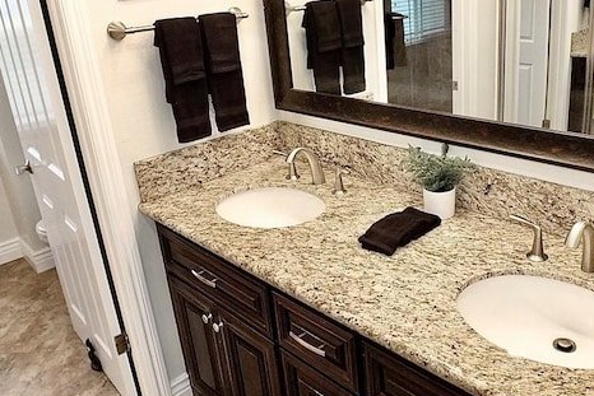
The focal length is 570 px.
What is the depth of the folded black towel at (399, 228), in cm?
154.8
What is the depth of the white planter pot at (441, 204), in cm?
164.8
